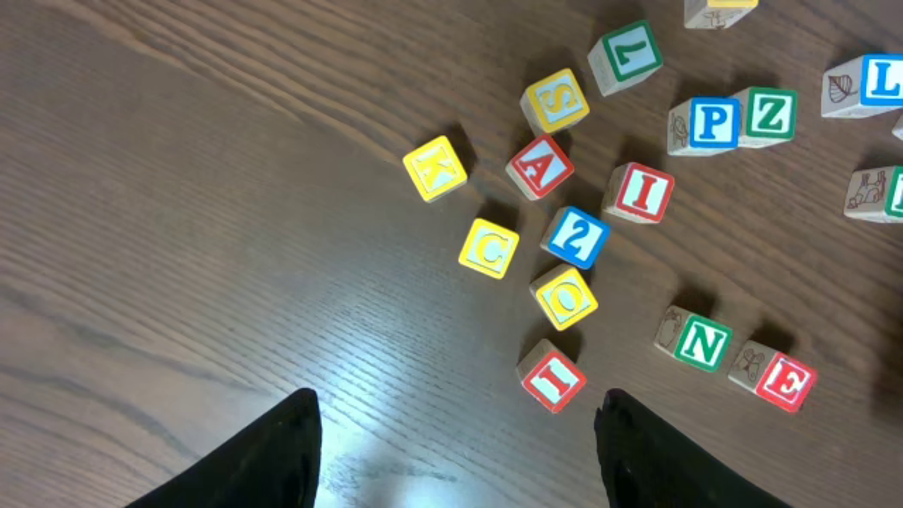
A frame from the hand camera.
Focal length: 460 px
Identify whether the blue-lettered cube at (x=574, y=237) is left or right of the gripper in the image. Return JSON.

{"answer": "right"}

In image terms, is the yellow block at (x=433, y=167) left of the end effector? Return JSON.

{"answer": true}

